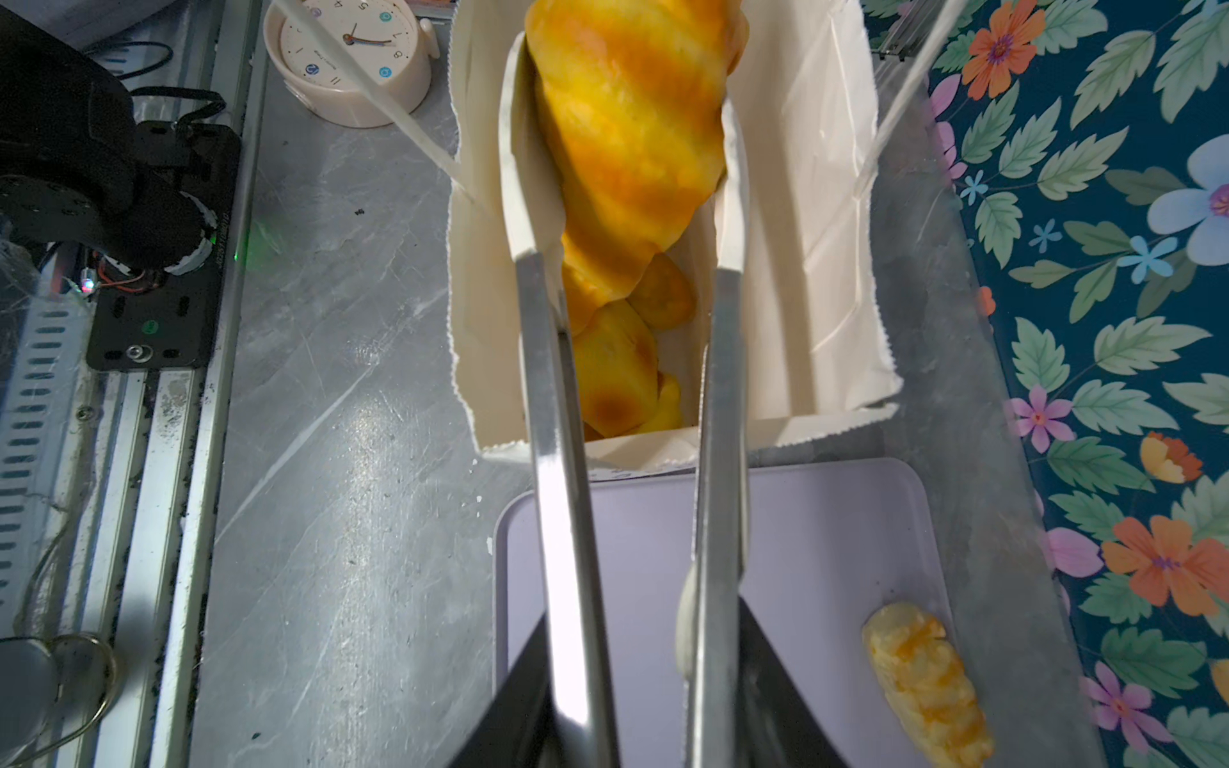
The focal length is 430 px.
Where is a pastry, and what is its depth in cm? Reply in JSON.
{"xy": [923, 685], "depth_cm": 32.7}
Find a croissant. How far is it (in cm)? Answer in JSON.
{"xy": [632, 120], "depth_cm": 11.3}
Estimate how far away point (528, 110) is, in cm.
12.0
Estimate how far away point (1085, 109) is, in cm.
40.1
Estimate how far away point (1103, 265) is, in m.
0.393
